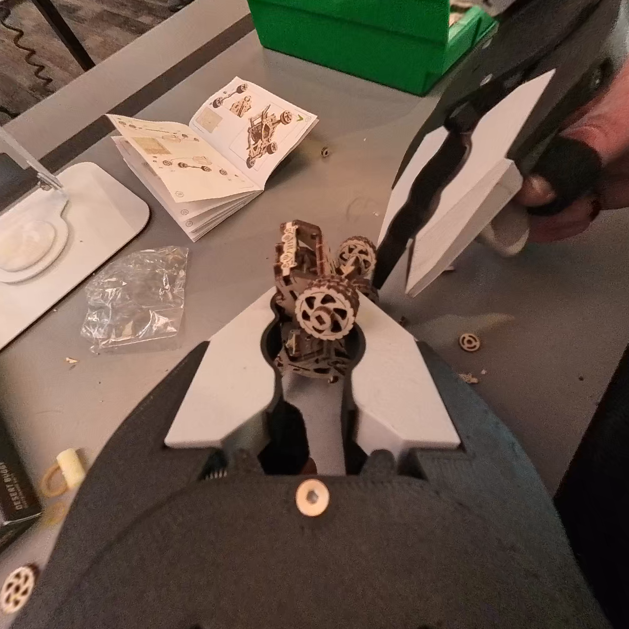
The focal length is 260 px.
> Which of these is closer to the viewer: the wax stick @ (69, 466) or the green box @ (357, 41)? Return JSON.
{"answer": "wax stick"}
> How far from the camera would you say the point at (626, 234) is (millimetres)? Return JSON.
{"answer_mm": 206}
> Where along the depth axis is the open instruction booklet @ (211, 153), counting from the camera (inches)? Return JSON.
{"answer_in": 11.5}
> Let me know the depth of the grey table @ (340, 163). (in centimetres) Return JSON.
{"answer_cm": 27.6}
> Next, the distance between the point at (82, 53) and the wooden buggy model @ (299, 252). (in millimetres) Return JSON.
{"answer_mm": 2110}
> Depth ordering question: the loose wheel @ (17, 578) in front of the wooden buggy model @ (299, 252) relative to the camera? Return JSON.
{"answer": false}
